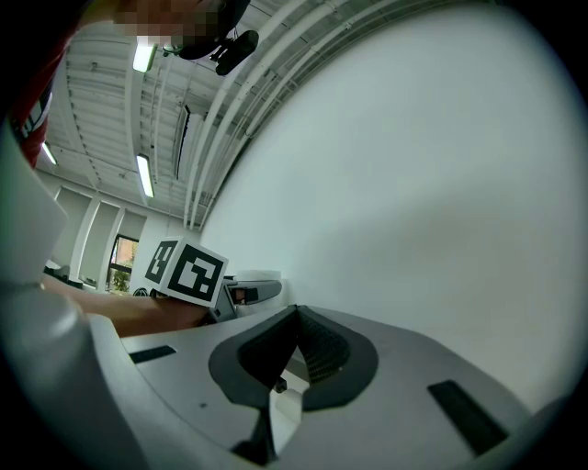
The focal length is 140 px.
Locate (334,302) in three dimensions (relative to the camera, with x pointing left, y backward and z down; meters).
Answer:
(-0.062, -0.209, 0.110)

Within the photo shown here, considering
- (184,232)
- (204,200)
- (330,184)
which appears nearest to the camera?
(330,184)

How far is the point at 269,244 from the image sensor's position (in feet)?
1.350

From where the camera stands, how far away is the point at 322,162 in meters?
0.317

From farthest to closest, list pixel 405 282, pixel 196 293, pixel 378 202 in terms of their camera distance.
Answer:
1. pixel 378 202
2. pixel 405 282
3. pixel 196 293

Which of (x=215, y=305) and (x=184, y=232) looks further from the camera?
(x=184, y=232)

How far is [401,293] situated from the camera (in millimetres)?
142

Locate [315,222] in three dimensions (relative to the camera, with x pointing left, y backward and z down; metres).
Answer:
(-0.040, -0.287, -0.025)

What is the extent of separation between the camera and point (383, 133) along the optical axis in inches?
8.01

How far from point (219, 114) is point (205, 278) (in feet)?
7.188

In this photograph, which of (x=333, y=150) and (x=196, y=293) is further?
(x=333, y=150)

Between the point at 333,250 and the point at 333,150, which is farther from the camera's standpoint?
the point at 333,150

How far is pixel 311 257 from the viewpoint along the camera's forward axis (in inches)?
10.67

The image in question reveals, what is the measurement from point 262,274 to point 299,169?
312mm

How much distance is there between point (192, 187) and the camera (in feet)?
6.565

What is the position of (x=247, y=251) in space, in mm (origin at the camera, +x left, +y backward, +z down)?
(193, -528, 68)

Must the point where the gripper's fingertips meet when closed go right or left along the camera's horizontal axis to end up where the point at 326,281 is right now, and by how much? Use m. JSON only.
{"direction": "right", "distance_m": 0.059}

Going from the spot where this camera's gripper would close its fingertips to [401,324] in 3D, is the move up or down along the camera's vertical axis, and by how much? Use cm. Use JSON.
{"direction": "down", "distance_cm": 5.8}

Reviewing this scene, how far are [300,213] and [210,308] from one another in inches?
10.42

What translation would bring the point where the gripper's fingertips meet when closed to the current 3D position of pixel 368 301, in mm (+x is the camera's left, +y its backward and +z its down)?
(-108, -64, 40)

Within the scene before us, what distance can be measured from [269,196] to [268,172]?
180mm

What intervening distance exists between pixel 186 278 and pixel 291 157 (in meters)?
0.483

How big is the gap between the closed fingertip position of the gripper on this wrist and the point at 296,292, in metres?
0.185

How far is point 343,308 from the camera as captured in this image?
0.640 ft

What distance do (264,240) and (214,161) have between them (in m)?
1.918

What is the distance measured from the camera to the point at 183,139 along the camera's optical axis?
1.298 metres

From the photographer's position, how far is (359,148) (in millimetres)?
240
